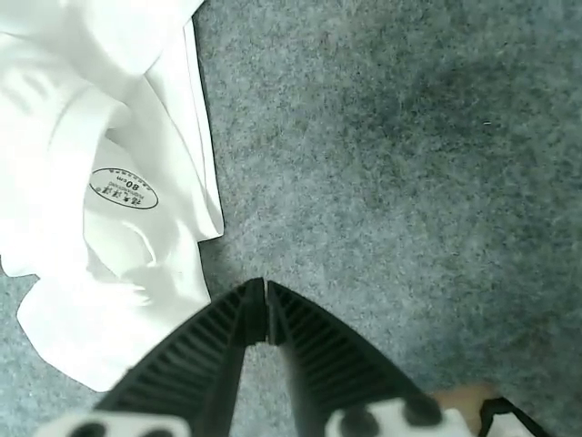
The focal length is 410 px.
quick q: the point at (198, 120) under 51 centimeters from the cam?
Yes
